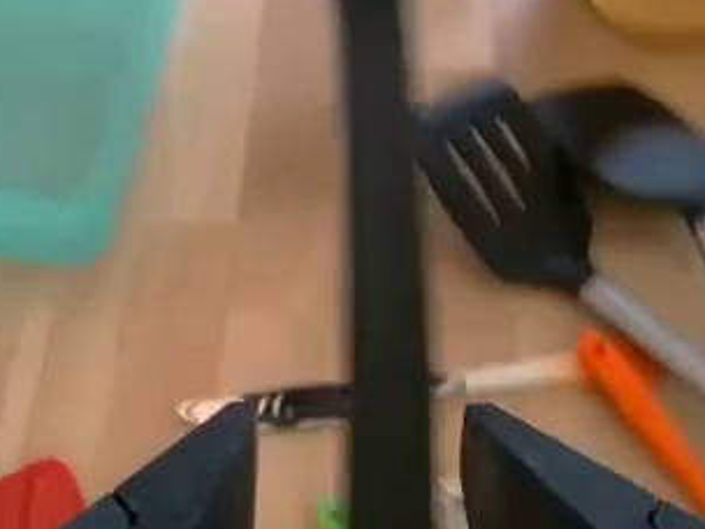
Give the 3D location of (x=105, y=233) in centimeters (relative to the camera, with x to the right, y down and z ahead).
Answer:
(-11.9, -1.5, 35.3)

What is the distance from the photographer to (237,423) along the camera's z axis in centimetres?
9.5

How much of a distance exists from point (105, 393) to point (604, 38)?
0.367m

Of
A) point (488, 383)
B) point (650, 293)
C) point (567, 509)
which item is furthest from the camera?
point (650, 293)

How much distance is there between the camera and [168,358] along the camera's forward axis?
13.35 inches

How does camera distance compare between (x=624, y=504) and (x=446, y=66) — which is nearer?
(x=624, y=504)

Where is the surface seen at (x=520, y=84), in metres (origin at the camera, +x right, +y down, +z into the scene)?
(0.097, -0.105, 0.457)

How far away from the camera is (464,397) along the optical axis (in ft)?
1.144

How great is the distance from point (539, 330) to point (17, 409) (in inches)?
9.71

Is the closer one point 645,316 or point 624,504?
point 624,504

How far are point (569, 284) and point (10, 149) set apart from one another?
0.970ft

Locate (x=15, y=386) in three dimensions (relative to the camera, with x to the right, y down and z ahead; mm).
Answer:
(-151, 54, 321)

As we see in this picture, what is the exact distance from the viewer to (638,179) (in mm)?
392

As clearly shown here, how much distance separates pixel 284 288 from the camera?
36.6cm

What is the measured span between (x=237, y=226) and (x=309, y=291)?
51mm

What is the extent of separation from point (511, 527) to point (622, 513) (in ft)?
0.056

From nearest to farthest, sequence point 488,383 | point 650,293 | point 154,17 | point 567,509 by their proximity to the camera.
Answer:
point 567,509
point 488,383
point 650,293
point 154,17

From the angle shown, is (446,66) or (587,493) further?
(446,66)

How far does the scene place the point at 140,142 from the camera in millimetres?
399

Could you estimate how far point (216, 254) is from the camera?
1.216ft

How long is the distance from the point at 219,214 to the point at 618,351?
20.3 cm

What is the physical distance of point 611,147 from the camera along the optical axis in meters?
0.410

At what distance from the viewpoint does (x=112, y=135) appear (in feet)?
1.301
